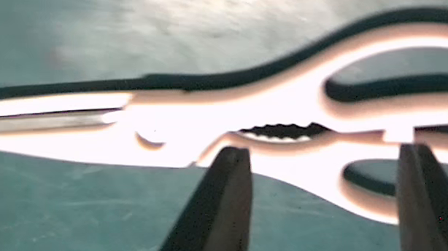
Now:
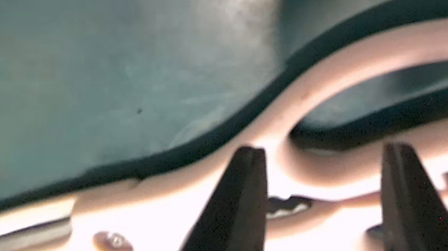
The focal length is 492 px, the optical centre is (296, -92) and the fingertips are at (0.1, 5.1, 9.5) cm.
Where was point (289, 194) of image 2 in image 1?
[310, 122]
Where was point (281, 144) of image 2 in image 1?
[318, 86]
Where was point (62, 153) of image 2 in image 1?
[122, 58]
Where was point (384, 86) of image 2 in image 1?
[397, 62]
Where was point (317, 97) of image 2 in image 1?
[349, 58]
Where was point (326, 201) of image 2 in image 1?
[332, 132]
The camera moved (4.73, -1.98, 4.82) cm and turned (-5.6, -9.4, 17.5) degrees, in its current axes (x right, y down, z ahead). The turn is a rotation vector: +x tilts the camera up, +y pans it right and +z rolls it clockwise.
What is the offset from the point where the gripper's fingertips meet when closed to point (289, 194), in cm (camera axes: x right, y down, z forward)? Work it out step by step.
Match in image 1: (310, 122)
Lens distortion: small
With the camera's turn undone = (310, 122) rotated by (5.6, 9.4, -17.5) degrees = (445, 47)
Disparity in x = 445 − 289 = 156 px
Pixels from centre = 445 − 296 = 149 px
Depth = (focal length × move right − pixels from centre × move ahead) ÷ disparity = (492 × 4.73 − 149 × 4.82) ÷ 156 = (2327.16 − 718.18) ÷ 156 = 1608.98 ÷ 156 = 10.3 cm
Right of the camera ≈ -0.2 cm
Down from the camera ≈ 5.6 cm
Offset = (right, down, depth) − fingertips = (-0.2, 5.6, 10.3) − (0.1, 5.1, 9.5) = (-0.3, 0.5, 0.8) cm
Is that point where the fingertips would close? yes
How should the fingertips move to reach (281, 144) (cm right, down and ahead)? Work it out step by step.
Match in image 1: (318, 86)
Lens distortion: small
With the camera's turn undone = (318, 86) rotated by (5.6, 9.4, -17.5) degrees = (443, 11)
Disparity in x = 443 − 281 = 162 px
Pixels from centre = 443 − 296 = 147 px
Depth = (focal length × move right − pixels from centre × move ahead) ÷ disparity = (492 × 4.73 − 147 × 4.82) ÷ 162 = (2327.16 − 708.54) ÷ 162 = 1618.62 ÷ 162 = 10.0 cm
Right of the camera ≈ -0.3 cm
Down from the camera ≈ 4.5 cm
Offset = (right, down, depth) − fingertips = (-0.3, 4.5, 10.0) − (0.1, 5.1, 9.5) = (-0.4, -0.6, 0.5) cm
Is that point where the fingertips would close? maybe
